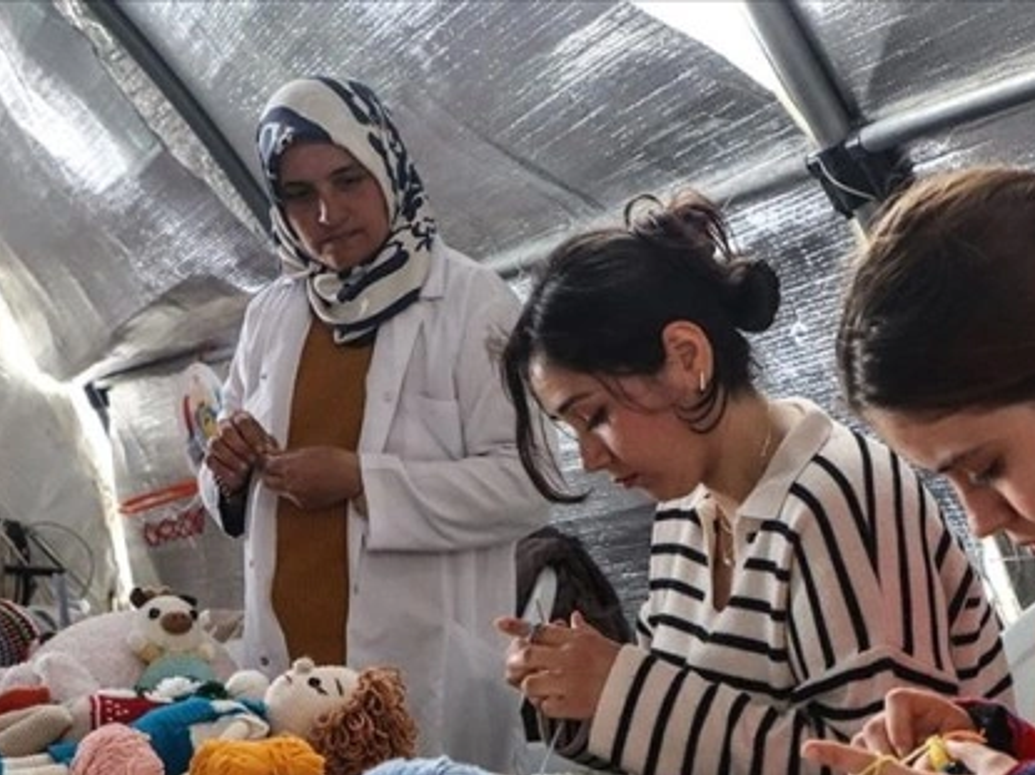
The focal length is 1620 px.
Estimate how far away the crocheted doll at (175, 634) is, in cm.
191.1
